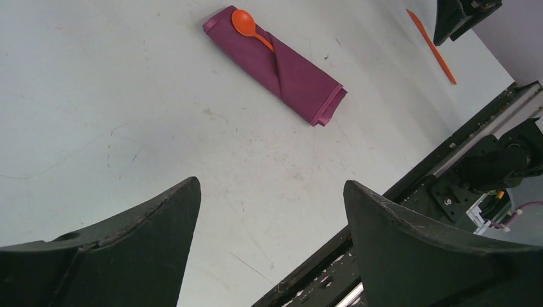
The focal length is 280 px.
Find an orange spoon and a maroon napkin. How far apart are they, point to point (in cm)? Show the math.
Orange spoon: at (244, 23), depth ≈ 44.8 cm
Maroon napkin: at (310, 92), depth ≈ 45.0 cm
Difference across the image ≈ 15.6 cm
Depth difference = 45.0 − 44.8 = 0.2 cm
Distance = √(difference across the image² + depth difference²) = √(15.6² + 0.2²) = 15.6 cm
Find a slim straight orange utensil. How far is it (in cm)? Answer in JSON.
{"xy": [412, 14], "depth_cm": 57.8}
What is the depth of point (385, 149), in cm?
47.8
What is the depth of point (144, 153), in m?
0.389
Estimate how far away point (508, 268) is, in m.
0.047
